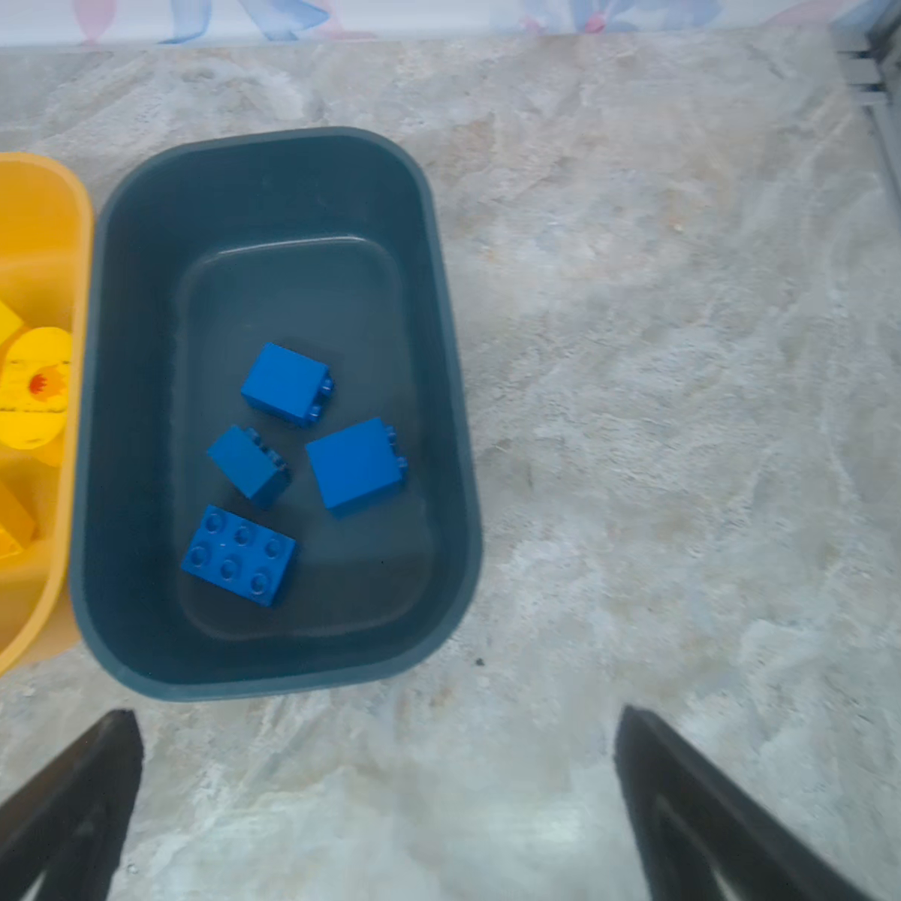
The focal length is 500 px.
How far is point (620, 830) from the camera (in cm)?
22.6
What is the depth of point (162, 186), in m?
0.26
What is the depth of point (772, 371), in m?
0.28
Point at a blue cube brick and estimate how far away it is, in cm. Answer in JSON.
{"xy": [239, 555], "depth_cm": 24.3}
